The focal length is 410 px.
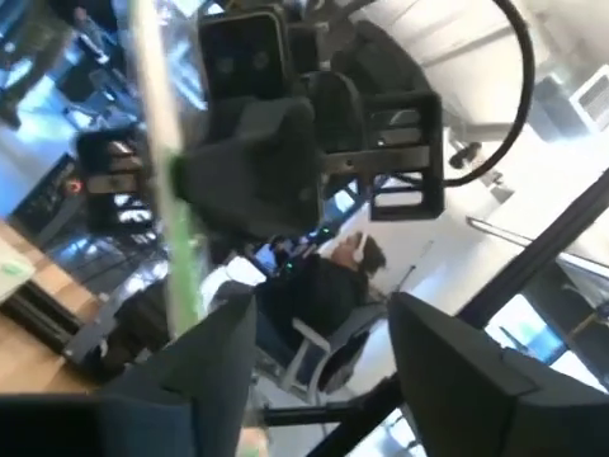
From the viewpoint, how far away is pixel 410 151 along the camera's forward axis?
0.617 feet

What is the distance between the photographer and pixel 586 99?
2.378 metres

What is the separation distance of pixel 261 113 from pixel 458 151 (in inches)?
175.12

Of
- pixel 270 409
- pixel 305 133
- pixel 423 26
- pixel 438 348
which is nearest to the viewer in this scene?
pixel 438 348

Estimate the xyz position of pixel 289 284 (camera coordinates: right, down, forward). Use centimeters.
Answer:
(-7.8, 29.7, 216.1)

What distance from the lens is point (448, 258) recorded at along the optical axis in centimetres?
422.8

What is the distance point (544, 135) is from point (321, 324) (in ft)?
6.569

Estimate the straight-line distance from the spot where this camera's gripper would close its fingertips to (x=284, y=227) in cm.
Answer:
7.2

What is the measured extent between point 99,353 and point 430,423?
0.623 meters

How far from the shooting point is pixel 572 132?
8.356 ft

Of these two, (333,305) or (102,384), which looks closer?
(102,384)

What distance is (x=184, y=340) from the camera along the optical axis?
2.92 inches

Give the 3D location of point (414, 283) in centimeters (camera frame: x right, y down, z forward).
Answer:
(111.8, 56.5, 422.9)

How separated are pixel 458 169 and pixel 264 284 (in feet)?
9.532

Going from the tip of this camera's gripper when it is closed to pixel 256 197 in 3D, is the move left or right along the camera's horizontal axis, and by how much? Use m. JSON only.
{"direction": "left", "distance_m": 0.026}

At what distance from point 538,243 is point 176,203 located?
25.02 inches

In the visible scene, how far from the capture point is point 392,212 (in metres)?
0.200

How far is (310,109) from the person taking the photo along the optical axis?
17.5 cm

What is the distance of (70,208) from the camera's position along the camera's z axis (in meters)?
1.779

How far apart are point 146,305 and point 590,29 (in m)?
2.862

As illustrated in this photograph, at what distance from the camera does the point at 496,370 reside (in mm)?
66

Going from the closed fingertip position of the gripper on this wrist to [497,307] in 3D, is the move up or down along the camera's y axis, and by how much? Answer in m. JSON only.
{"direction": "down", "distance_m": 0.100}

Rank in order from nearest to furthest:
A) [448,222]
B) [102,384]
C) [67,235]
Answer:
[102,384], [67,235], [448,222]

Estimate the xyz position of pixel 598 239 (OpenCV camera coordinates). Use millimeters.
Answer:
(2265, 84, 3211)

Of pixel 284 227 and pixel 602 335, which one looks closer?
pixel 284 227

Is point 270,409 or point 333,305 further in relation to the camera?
point 333,305

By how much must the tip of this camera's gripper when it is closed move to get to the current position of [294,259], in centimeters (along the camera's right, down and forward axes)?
(-5.9, 14.6, 208.0)
